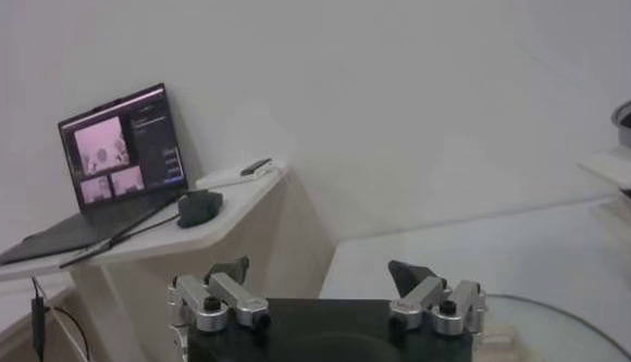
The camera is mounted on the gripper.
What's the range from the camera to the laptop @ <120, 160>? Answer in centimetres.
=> 85.5 centimetres
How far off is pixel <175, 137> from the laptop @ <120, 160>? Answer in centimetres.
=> 17.1 centimetres
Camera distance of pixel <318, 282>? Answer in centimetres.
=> 86.5 centimetres
